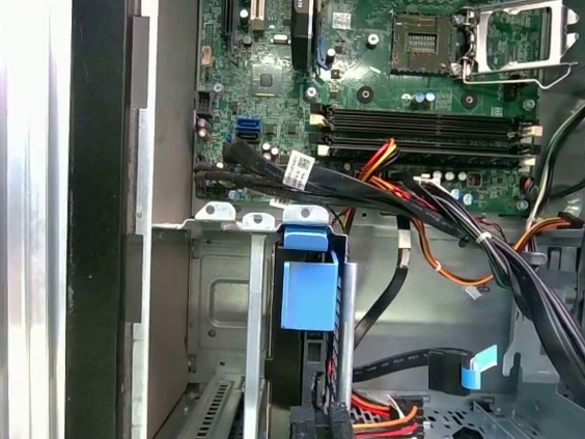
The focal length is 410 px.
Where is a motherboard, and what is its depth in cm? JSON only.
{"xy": [324, 78], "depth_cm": 29.2}
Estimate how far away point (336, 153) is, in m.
0.276
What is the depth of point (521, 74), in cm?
28.2
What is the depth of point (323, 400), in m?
0.169
